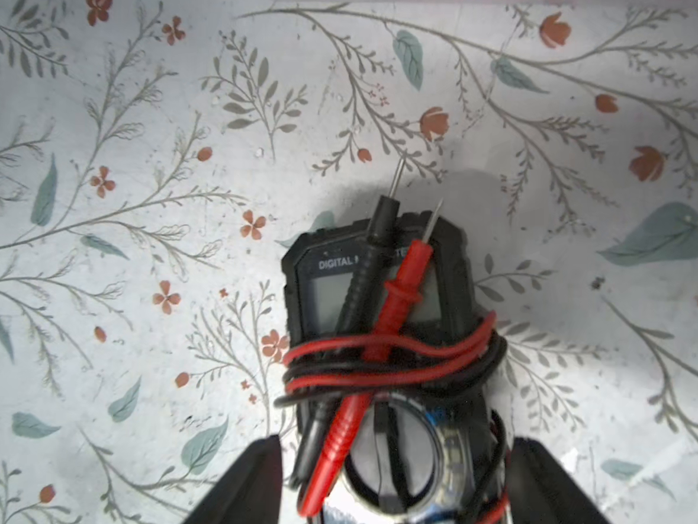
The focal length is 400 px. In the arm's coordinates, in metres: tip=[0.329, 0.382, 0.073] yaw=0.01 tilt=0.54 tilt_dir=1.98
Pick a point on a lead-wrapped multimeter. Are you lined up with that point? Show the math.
Lead-wrapped multimeter: pixel (422, 446)
Spot straight below the gripper: (424, 411)
Gap right in the image ≈ -0.001 m
Gap up in the image ≈ -0.012 m
Image right, in the arm's axes = (cos(yaw), sin(yaw)) = (cos(0.01), sin(0.01)) = (1.000, 0.010)
Image up, in the arm's axes = (-sin(yaw), cos(yaw)) = (-0.010, 1.000)
Move = gap right × image right + gap up × image up = -0.001 × (1.000, 0.010) + (-0.012) × (-0.010, 1.000) = (-0.001, -0.012) m
Target = tip + move = (0.329, 0.382) + (-0.001, -0.012) = (0.328, 0.370) m
Length of the move = √((-0.001)² + (-0.012)²) = 0.012 m
Lined up (within 0.02 m)? 0.012 < 0.02, so yes
